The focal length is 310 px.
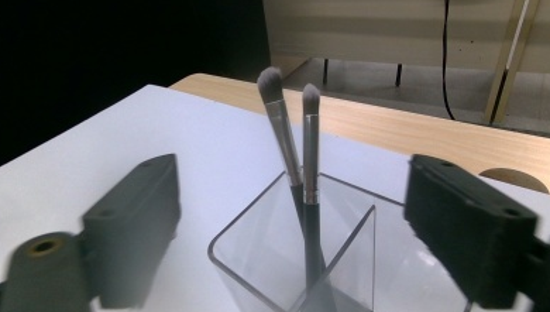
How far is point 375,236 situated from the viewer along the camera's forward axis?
0.449 ft

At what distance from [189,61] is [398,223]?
976 mm

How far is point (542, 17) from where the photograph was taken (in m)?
1.008

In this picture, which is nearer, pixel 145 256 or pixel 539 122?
pixel 145 256

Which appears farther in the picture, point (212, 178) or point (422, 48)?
point (422, 48)

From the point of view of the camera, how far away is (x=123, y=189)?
7.2 centimetres

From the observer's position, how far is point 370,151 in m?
0.300

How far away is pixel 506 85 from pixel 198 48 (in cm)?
116.0

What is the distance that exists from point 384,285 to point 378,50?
1.378 m

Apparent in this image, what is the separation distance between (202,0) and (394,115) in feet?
2.709

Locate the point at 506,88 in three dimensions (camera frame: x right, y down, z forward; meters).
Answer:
(0.893, -0.262, 1.194)

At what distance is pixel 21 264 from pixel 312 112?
0.108 meters

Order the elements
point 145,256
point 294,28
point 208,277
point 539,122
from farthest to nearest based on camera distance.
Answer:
point 294,28, point 539,122, point 208,277, point 145,256

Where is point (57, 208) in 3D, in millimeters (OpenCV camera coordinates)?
(-233, 56, 320)

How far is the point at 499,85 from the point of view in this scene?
3.940 feet

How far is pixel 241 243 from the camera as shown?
0.135 m

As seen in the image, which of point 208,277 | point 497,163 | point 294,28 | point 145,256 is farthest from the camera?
point 294,28

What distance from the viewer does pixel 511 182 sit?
26.8cm

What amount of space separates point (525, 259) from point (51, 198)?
0.409m

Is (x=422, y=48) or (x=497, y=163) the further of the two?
(x=422, y=48)

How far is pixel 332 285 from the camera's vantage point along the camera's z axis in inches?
4.55

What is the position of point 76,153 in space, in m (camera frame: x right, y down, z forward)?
(-0.269, -0.004, 0.405)

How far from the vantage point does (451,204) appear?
78 mm
